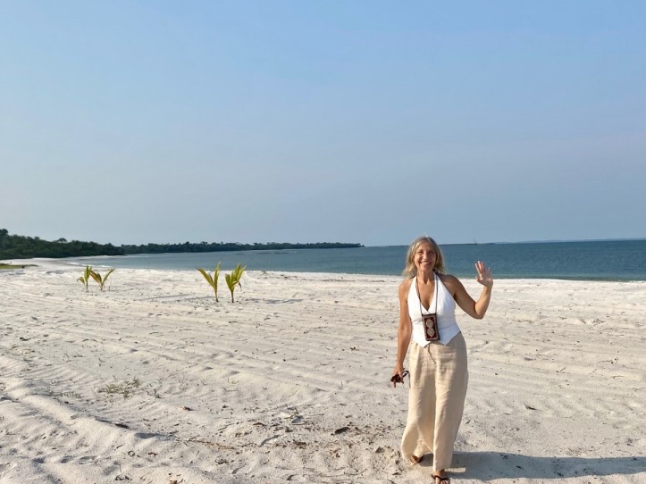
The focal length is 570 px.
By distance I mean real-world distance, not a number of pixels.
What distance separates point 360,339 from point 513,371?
92.0 inches

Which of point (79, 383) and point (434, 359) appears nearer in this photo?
point (434, 359)

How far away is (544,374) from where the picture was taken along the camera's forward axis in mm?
5786

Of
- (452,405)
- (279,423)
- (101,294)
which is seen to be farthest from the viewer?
(101,294)

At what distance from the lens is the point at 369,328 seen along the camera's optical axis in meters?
8.82

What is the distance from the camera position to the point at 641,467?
3401mm

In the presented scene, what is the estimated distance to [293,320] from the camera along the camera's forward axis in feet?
31.8

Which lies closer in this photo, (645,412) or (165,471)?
(165,471)

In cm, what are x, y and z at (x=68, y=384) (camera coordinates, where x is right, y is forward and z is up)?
(-249, 541, -140)

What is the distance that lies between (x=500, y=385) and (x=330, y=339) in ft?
9.30

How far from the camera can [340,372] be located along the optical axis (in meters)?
5.83

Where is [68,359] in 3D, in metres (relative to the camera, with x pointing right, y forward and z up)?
(-3.00, 6.51, -1.38)

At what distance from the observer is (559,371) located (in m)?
5.87

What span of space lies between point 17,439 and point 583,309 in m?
9.60

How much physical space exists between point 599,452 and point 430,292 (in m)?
1.62

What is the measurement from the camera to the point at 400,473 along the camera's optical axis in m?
3.29

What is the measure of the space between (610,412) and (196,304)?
8.78 metres

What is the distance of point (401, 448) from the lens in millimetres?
3432

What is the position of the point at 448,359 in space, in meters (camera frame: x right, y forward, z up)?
(0.68, 3.13, -0.64)

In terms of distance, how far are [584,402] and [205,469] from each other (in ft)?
10.7

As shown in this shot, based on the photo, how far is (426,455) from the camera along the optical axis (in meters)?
3.48

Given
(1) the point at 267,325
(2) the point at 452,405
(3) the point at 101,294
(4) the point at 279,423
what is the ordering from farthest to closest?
1. (3) the point at 101,294
2. (1) the point at 267,325
3. (4) the point at 279,423
4. (2) the point at 452,405

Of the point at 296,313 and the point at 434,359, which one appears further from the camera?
the point at 296,313
